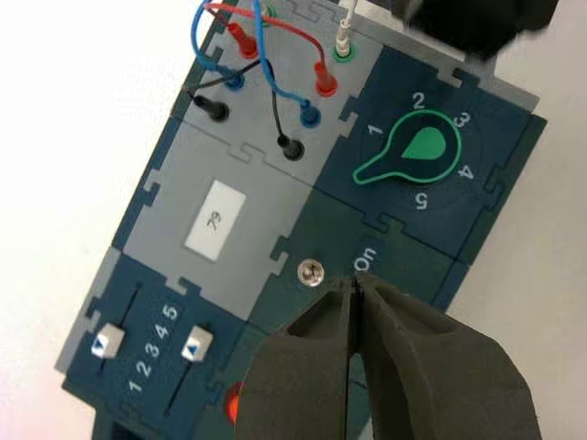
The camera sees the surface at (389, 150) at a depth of 226 mm.
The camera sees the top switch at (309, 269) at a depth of 258 mm.
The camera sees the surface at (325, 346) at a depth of 84 mm.
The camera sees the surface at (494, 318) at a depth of 318 mm.
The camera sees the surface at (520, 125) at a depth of 229 mm.
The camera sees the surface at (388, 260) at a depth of 248 mm.
